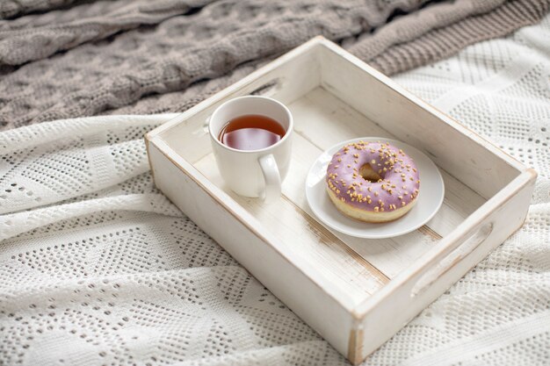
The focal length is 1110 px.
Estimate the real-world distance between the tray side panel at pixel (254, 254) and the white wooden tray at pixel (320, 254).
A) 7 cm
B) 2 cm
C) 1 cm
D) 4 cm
A)
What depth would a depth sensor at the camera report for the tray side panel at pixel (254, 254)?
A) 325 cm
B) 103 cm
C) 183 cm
B)
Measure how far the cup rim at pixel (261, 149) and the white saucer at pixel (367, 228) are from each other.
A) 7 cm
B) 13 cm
B)
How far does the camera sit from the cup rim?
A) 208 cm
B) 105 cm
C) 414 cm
B)
